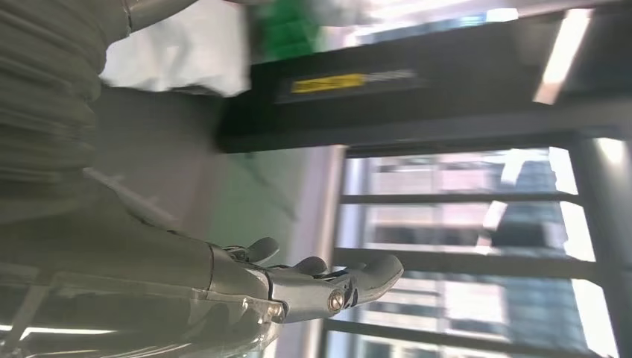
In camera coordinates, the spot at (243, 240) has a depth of 43 centimeters.
